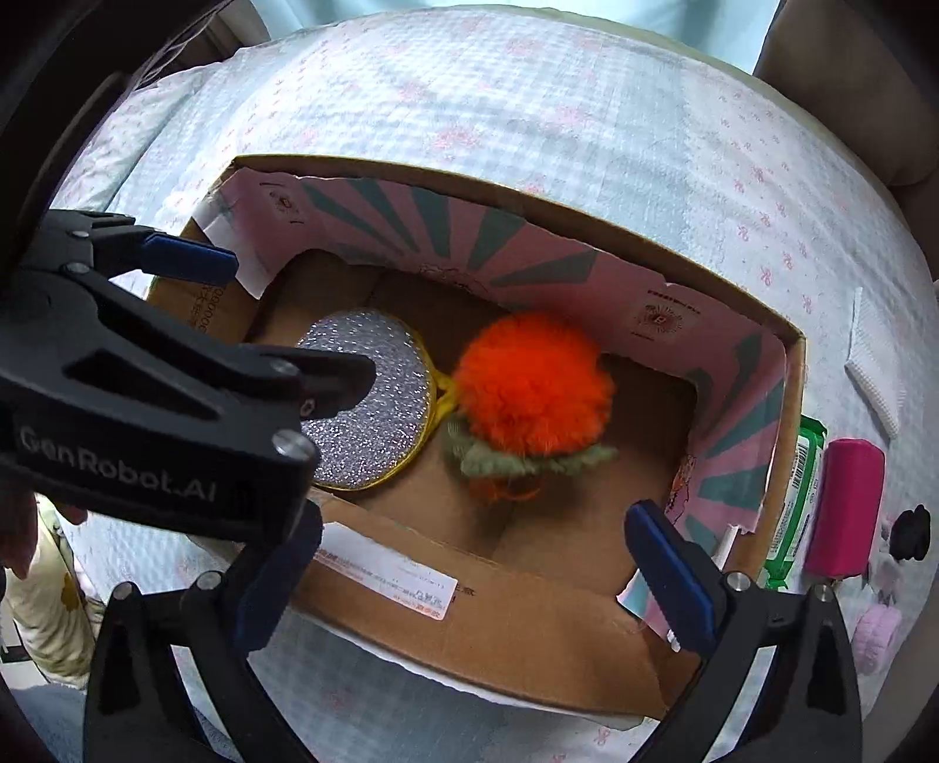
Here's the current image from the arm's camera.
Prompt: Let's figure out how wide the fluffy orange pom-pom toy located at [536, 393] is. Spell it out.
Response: three inches

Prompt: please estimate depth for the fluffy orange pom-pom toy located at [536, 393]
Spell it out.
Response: six inches

